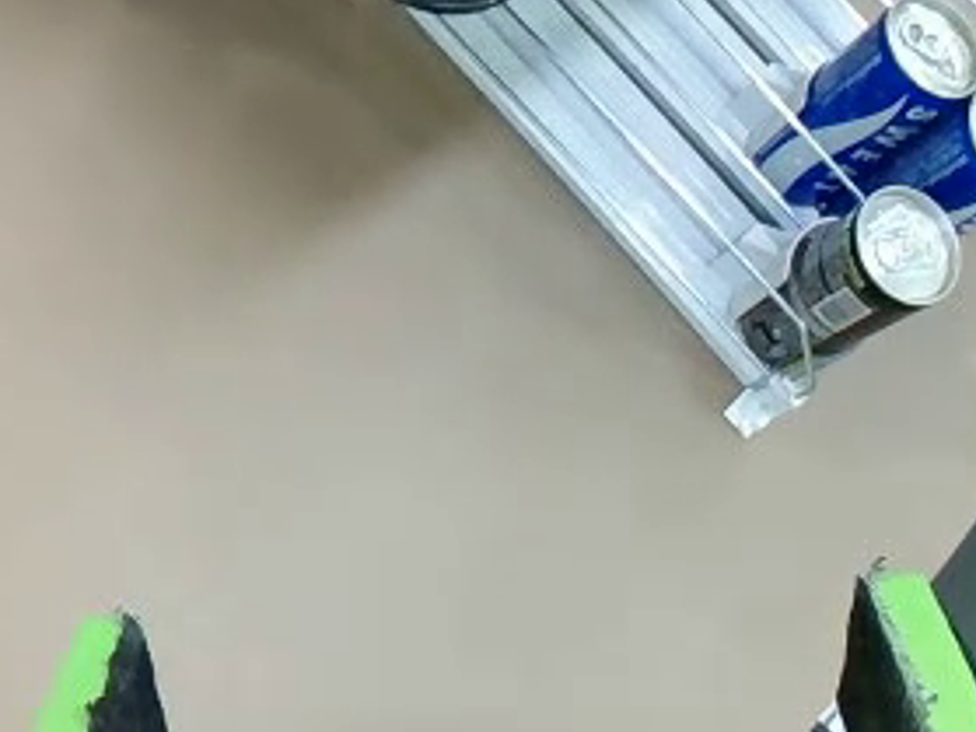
How wide must the gripper open to fit around the Pepsi can at (907,75)?
5.1 cm.
Compare the Pepsi can at (907,75) with the rack at (673,47): which one is closer to the camera?
The Pepsi can.
